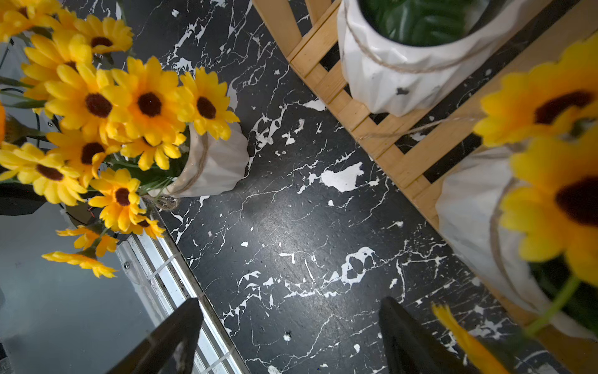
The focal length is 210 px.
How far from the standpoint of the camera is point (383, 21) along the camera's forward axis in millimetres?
105

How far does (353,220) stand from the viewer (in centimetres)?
20.5

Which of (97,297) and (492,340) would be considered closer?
(492,340)

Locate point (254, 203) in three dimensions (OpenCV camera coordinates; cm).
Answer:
(-4.0, 1.5, 23.8)

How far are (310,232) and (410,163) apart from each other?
0.111m

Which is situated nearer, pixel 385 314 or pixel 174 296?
pixel 385 314

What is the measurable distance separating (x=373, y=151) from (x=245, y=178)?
13.8cm

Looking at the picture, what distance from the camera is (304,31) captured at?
209mm

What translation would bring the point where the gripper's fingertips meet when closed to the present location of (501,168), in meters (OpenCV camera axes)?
(0.104, -0.060, 0.008)

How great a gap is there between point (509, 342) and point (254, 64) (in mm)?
334

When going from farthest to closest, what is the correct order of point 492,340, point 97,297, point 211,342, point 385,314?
point 97,297, point 211,342, point 492,340, point 385,314

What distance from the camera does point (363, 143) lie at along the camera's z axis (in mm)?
180

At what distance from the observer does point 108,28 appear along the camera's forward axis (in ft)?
0.423

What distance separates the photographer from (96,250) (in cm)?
14.0

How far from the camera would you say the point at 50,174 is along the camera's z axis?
0.109 metres

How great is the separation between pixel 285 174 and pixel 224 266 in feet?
0.431

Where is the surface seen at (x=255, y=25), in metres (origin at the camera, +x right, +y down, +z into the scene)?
(-0.038, -0.165, 0.226)

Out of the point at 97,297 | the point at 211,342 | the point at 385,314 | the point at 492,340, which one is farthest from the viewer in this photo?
the point at 97,297

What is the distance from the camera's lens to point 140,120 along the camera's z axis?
0.103 m

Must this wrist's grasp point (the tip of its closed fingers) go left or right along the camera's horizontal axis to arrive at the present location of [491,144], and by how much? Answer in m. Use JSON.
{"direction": "right", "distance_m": 0.069}

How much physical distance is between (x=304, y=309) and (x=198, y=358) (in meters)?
0.167

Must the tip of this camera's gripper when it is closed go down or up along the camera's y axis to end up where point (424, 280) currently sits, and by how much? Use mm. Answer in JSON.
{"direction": "down", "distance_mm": 26}

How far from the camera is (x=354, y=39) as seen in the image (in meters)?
0.113

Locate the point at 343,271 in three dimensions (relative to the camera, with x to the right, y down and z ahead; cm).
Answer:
(5.4, 7.7, 21.1)

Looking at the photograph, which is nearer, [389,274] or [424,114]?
[424,114]

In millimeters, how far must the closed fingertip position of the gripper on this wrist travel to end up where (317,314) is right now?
148

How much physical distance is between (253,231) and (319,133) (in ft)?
0.405
